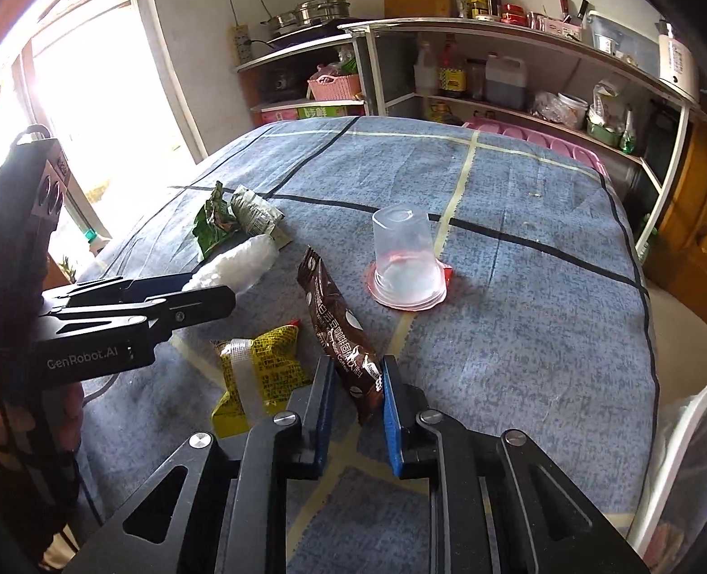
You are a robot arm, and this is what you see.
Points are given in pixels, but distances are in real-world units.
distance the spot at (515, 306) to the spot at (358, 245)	104 millimetres.
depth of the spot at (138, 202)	1813 millimetres.
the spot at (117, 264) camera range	236 millimetres.
